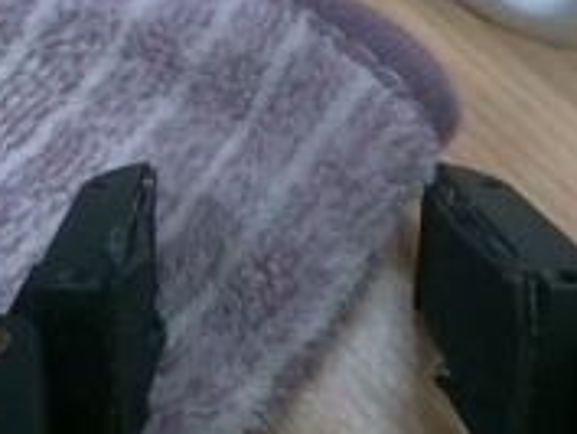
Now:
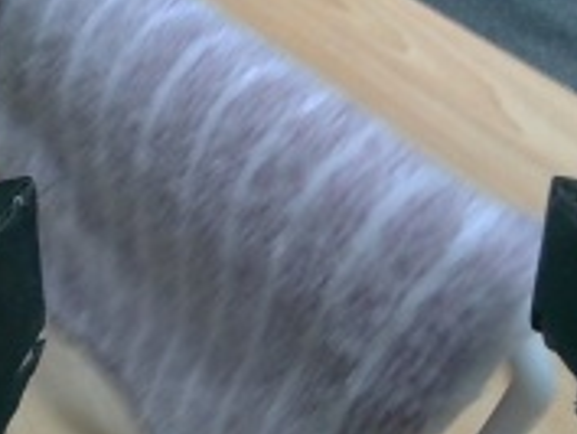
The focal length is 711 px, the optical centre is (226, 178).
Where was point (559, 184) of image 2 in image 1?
on the gripper
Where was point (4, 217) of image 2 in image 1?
on the gripper
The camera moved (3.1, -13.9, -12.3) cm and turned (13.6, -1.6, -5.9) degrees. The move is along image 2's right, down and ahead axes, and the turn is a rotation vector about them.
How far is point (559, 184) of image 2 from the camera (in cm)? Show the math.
Same point in image 1: it moves with the camera, so can't triangulate
Depth by eye ≈ 9.0 cm
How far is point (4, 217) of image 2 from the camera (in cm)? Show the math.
Same point in image 1: it moves with the camera, so can't triangulate
Depth by eye ≈ 8.4 cm
